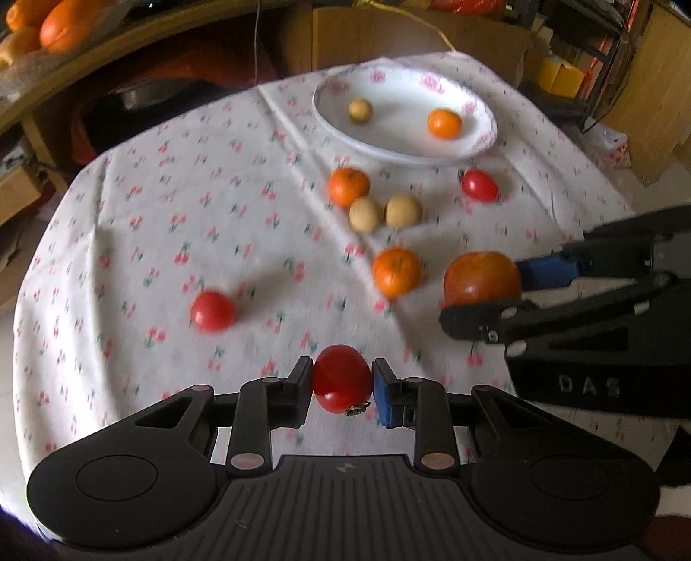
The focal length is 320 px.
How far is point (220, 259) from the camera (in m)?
0.220
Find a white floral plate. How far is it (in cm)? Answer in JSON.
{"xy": [401, 94], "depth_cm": 31.1}
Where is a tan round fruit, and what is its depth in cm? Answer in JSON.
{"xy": [366, 215], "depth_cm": 21.8}
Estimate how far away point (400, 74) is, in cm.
30.6
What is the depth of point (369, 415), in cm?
17.8
